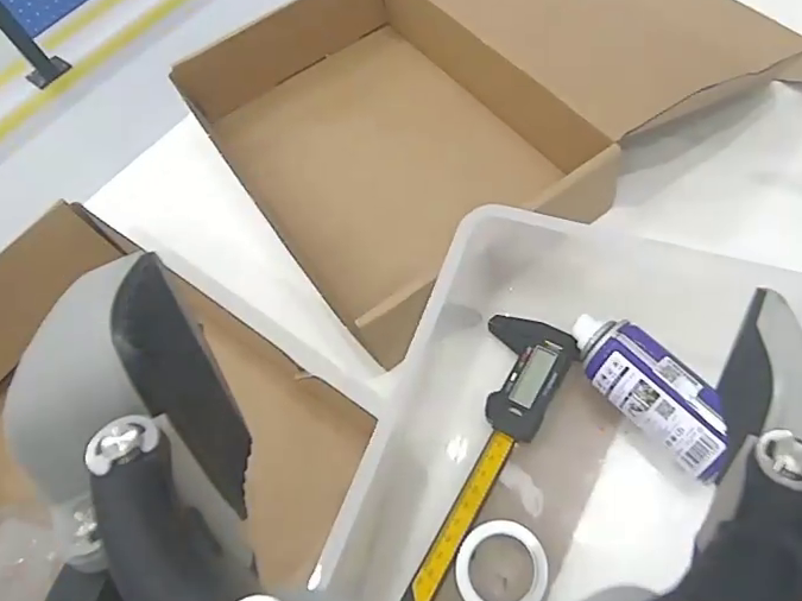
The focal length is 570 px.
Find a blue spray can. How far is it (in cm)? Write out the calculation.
Location: (639, 378)
Edge pixels: (629, 418), (681, 362)
Size in pixels = sqrt((681 - 629)**2 + (418 - 362)**2) = 76 px
Real size ~ 4.3 cm
Distance from the camera = focal length * real size / size in pixels = 570 * 4.3 / 76 = 32.2 cm
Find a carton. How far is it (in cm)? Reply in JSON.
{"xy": [497, 59], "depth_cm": 44.1}
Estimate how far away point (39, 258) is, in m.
0.392
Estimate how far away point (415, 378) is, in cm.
28.2
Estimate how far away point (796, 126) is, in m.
0.451
